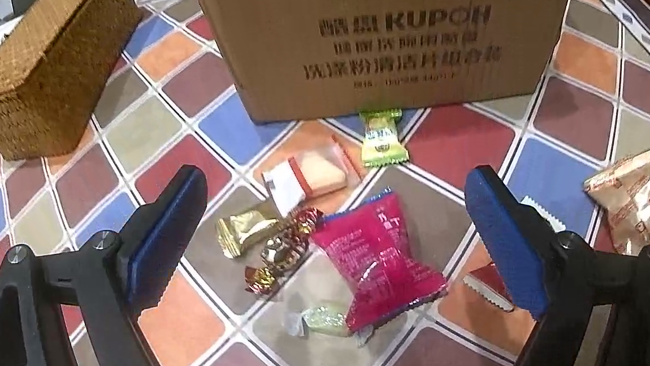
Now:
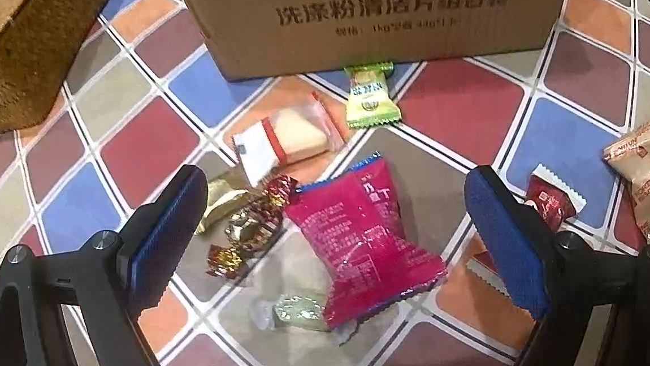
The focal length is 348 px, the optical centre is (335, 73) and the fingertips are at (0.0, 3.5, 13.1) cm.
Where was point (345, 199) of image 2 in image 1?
[363, 226]
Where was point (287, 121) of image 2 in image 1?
[311, 161]
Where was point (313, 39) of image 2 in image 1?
[333, 89]
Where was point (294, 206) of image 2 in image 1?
[319, 233]
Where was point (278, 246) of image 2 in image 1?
[305, 266]
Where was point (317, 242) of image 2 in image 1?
[340, 262]
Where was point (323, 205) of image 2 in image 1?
[344, 232]
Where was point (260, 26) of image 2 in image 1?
[288, 79]
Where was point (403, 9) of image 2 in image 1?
[411, 66]
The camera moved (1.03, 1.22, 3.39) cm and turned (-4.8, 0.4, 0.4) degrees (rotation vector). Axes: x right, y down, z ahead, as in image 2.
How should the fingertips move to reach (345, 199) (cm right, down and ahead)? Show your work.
Same point in image 1: (363, 226)
Lens distortion: too large to triangulate
Depth ≈ 15.2 cm
Right of the camera ≈ 0.5 cm
Down from the camera ≈ 5.8 cm
From the fingertips = (right, down, depth) − fingertips = (0.5, 5.8, 15.2) − (0.0, 3.5, 13.1) = (0.5, 2.3, 2.1) cm
Is that point where the fingertips would close? no
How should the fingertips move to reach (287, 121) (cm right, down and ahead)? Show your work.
Same point in image 1: (311, 161)
Lens distortion: small
Corrected for the turn = (311, 161) rotated by (4.8, -0.4, -0.4) degrees = (309, 131)
Parallax in x = 309 − 287 = 22 px
Pixels from centre = 309 − 335 = -26 px
Depth = (focal length × move right − pixels from centre × move ahead) ÷ parallax = (348 × 1.03 − (-26) × 3.39) ÷ 22 = (358.44 − (-88.14)) ÷ 22 = 446.58 ÷ 22 = 20.3 cm
Right of the camera = (x − centre x) × depth ÷ focal length = (287 − 335) × 20.3 ÷ 348 = -2.8 cm
Down from the camera = (y − centre y) × depth ÷ focal length = (121 − 73) × 20.3 ÷ 348 = 2.8 cm
From the fingertips = (right, down, depth) − fingertips = (-2.8, 2.8, 20.3) − (0.0, 3.5, 13.1) = (-2.8, -0.7, 7.2) cm
Is that point where the fingertips would close? no
